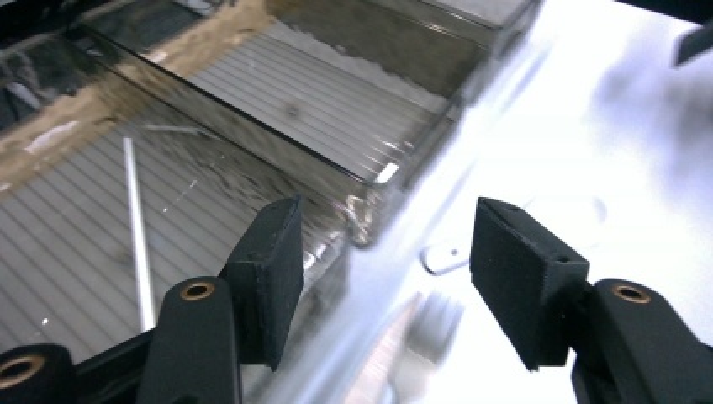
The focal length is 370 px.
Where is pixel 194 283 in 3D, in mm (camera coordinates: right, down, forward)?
(-31, 15, 69)

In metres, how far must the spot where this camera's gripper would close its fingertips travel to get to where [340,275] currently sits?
0.106

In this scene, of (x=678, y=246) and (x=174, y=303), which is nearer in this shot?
(x=174, y=303)

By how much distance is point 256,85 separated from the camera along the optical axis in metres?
0.340

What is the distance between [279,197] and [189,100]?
90 mm

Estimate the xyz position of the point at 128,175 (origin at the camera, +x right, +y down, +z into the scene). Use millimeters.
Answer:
(-174, -20, 276)

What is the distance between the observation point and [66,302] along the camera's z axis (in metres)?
0.225

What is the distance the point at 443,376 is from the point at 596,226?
16.3 cm

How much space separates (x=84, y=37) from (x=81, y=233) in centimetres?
14.1

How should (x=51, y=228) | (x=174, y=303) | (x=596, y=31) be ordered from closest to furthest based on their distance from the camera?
1. (x=174, y=303)
2. (x=51, y=228)
3. (x=596, y=31)

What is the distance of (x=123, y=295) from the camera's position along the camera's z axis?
0.227 metres

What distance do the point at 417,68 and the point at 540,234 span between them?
0.268 metres

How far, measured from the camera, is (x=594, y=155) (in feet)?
1.011

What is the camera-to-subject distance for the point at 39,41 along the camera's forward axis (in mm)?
247

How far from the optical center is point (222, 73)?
0.348 metres

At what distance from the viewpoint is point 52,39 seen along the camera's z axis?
0.818ft

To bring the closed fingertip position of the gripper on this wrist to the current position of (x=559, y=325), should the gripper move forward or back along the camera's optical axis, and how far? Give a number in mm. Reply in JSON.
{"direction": "back", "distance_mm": 41}

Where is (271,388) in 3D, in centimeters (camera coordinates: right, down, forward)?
(-4.7, 10.4, 20.3)

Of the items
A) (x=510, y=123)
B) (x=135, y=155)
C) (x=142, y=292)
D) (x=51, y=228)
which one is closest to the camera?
(x=142, y=292)

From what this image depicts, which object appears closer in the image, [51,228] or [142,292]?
[142,292]

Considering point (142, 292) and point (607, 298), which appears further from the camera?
point (142, 292)

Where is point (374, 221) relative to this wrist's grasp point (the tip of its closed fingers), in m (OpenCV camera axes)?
(0.001, 0.004, 0.109)

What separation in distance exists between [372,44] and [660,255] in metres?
0.277

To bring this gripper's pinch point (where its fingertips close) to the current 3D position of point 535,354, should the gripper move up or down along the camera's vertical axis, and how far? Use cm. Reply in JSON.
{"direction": "down", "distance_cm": 2.4}

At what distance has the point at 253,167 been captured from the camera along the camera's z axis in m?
0.207

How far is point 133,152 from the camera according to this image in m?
0.289

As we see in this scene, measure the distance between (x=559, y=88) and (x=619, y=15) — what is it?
175 mm
